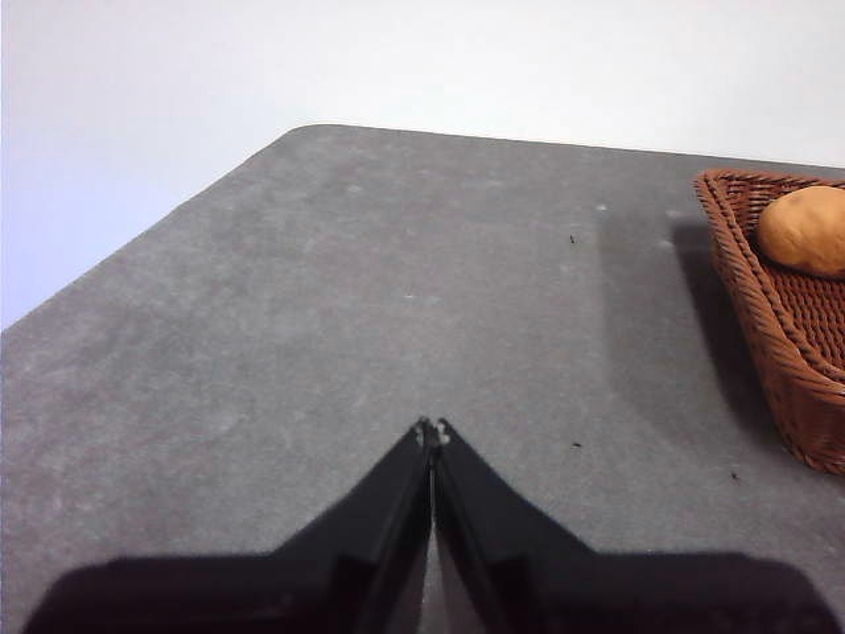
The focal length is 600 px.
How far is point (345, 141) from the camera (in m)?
0.713
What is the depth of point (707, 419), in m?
0.319
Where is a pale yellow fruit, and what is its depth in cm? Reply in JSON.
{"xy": [802, 225], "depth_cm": 41.1}
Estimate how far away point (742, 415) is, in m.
0.322
